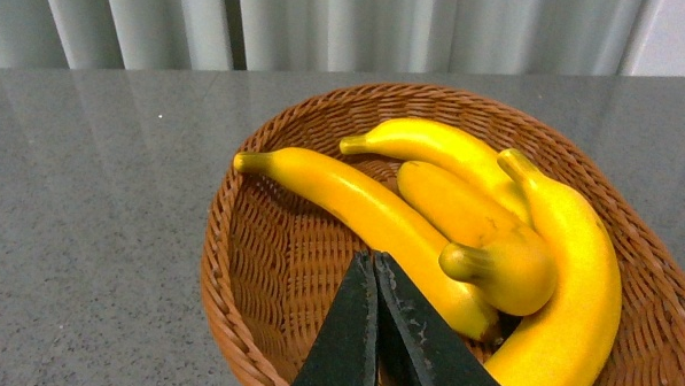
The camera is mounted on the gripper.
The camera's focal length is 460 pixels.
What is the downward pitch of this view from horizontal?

37 deg.

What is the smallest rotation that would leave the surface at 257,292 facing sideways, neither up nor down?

28 deg.

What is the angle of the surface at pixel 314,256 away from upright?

89 deg.

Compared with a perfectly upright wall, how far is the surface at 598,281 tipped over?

78 deg.

